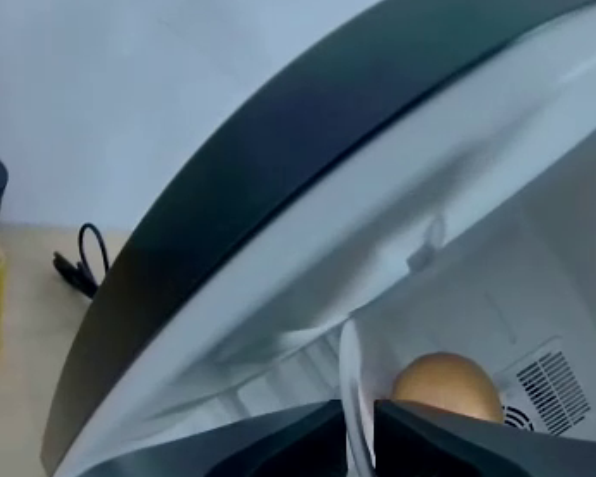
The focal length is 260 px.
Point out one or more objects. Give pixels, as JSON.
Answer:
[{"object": "black cable", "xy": [81, 269]}]

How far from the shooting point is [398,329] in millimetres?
197

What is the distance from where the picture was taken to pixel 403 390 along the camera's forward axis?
0.316 feet

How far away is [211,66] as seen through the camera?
279 millimetres

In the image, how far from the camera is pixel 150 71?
0.246m

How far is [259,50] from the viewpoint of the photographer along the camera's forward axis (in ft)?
0.947

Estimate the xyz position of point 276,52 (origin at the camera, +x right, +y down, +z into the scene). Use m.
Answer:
(-0.035, -0.231, 0.301)

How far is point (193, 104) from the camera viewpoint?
12.20 inches

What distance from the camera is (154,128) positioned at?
30.6 centimetres

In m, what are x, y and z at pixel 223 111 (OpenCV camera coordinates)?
(-0.103, -0.169, 0.341)

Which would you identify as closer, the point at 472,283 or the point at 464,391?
the point at 464,391

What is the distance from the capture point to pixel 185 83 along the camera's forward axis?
0.919 ft

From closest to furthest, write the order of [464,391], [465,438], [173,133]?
1. [465,438]
2. [464,391]
3. [173,133]

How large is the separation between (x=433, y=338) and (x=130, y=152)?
0.397 meters

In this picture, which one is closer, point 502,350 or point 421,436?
point 421,436

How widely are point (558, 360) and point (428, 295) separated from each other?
0.131 m

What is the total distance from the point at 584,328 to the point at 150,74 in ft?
1.557

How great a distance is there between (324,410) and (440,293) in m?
0.151
